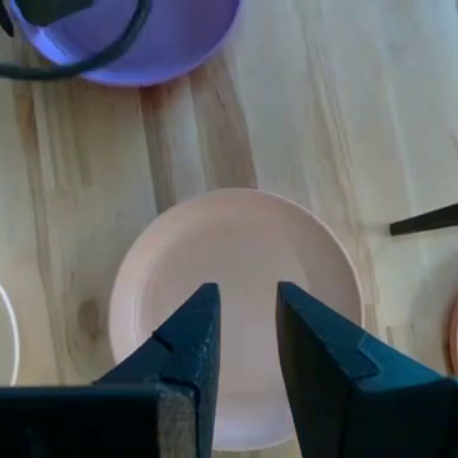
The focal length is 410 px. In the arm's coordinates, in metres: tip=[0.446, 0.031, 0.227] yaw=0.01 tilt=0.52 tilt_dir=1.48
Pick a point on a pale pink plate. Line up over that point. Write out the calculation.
Pale pink plate: at (234, 305)
Going straight down, the gripper lands at: (206, 298)
Offset right in the image: about 0.024 m
Offset up in the image: about -0.006 m
Image right, in the arm's axes = (cos(yaw), sin(yaw)) = (cos(0.01), sin(0.01)) = (1.000, 0.010)
Image up, in the arm's axes = (-sin(yaw), cos(yaw)) = (-0.010, 1.000)
Move = offset right * image right + offset up * image up = 0.024 * (1.000, 0.010) + (-0.006) * (-0.010, 1.000) = (0.024, -0.006) m
Target = tip + move = (0.446, 0.031) + (0.024, -0.006) = (0.470, 0.025) m
Length of the move = sqrt(0.024^2 + (-0.006)^2) = 0.025 m
Lined up before the move (within 0.02 m)? 0.025 >= 0.02, so no
